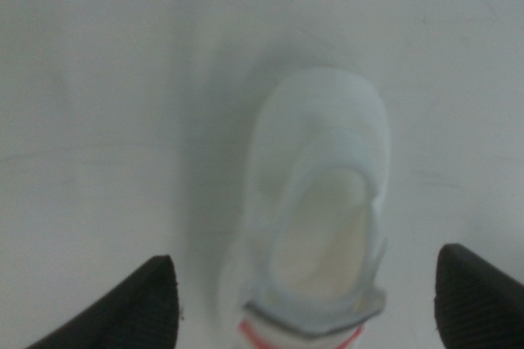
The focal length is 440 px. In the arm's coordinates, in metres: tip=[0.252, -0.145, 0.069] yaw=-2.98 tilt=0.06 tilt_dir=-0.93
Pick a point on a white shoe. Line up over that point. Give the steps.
White shoe: pixel (299, 295)
Where the gripper would land: (312, 228)
Offset right in the image ≈ -0.005 m
Offset up in the image ≈ -0.019 m
Image right, in the arm's axes = (cos(yaw), sin(yaw)) = (cos(-2.98), sin(-2.98)) = (-0.987, -0.161)
Image up, in the arm's axes = (-sin(yaw), cos(yaw)) = (0.161, -0.987)
Move = offset right * image right + offset up * image up = -0.005 * (-0.987, -0.161) + (-0.019) * (0.161, -0.987) = (0.002, 0.020) m
Target = tip + move = (0.252, -0.145) + (0.002, 0.020) = (0.254, -0.125) m
Length of the move = sqrt(0.002^2 + 0.020^2) = 0.02010 m
Lined up to begin with (within 0.02 m)? 0.02010 >= 0.02, so no
